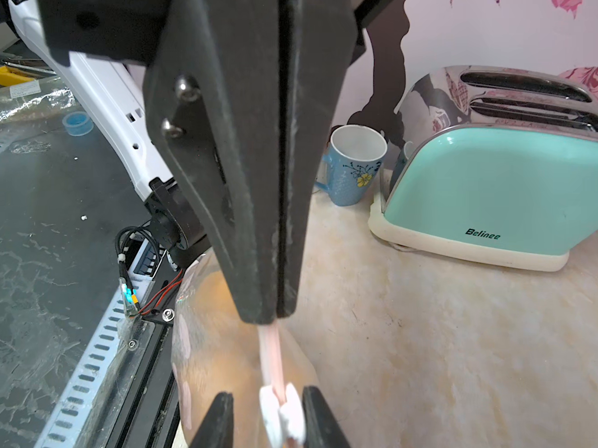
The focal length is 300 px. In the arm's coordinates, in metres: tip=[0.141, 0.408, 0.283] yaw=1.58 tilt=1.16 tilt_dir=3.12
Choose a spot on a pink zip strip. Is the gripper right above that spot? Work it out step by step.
Pink zip strip: pixel (272, 353)
Going straight down, the gripper lands at: (269, 407)
Error right in the image ≈ -0.001 m
Error up in the image ≈ 0.010 m
Image right, in the arm's axes = (cos(yaw), sin(yaw)) = (cos(1.58), sin(1.58)) = (-0.009, 1.000)
Image up, in the arm's axes = (-sin(yaw), cos(yaw)) = (-1.000, -0.009)
Move = error right × image right + error up × image up = -0.001 × (-0.009, 1.000) + 0.010 × (-1.000, -0.009) = (-0.010, -0.001) m
Target = tip + move = (0.141, 0.408) + (-0.010, -0.001) = (0.131, 0.407) m
Length of the move = √((-0.010)² + (-0.001)²) = 0.010 m
Lined up (within 0.02 m)? 0.010 < 0.02, so yes
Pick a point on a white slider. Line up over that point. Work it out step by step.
White slider: pixel (281, 416)
Going straight down, the gripper lands at: (269, 407)
Error right in the image ≈ 0.003 m
Error up in the image ≈ -0.004 m
Image right, in the arm's axes = (cos(yaw), sin(yaw)) = (cos(1.58), sin(1.58)) = (-0.009, 1.000)
Image up, in the arm's axes = (-sin(yaw), cos(yaw)) = (-1.000, -0.009)
Move = error right × image right + error up × image up = 0.003 × (-0.009, 1.000) + (-0.004) × (-1.000, -0.009) = (0.004, 0.003) m
Target = tip + move = (0.141, 0.408) + (0.004, 0.003) = (0.145, 0.411) m
Length of the move = √(0.004² + 0.003²) = 0.005 m
Lined up already (within 0.02 m)? 0.005 < 0.02, so yes
